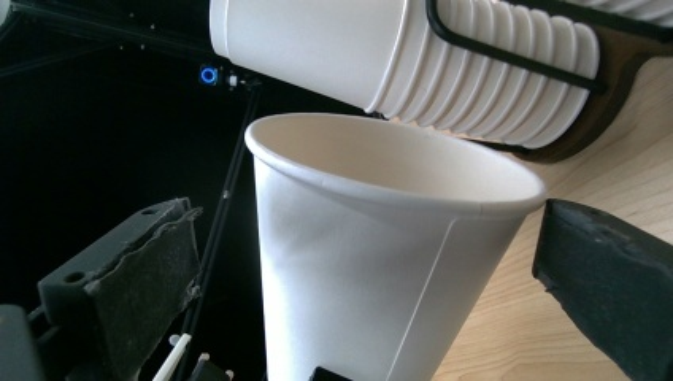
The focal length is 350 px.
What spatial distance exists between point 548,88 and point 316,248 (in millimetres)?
198

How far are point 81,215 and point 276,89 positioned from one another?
0.893m

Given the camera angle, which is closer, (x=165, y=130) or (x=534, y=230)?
(x=534, y=230)

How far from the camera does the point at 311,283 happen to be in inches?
3.53

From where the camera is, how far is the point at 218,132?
55.96 inches

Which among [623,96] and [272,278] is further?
[623,96]

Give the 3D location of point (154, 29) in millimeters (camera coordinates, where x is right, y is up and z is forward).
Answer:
(-771, 694, 1465)

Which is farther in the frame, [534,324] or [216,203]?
[216,203]

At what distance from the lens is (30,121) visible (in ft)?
4.274

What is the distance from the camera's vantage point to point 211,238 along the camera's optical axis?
1169mm

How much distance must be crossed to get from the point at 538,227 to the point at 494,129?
0.275 feet

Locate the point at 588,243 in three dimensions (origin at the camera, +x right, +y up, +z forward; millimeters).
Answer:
(48, -10, 65)

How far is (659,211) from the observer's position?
174 millimetres

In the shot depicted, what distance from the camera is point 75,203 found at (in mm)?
1247

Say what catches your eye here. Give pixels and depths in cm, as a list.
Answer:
- cup (373, 262): 8.0 cm

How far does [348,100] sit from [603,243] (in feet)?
0.623

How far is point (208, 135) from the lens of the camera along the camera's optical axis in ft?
4.617

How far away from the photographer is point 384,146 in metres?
0.145
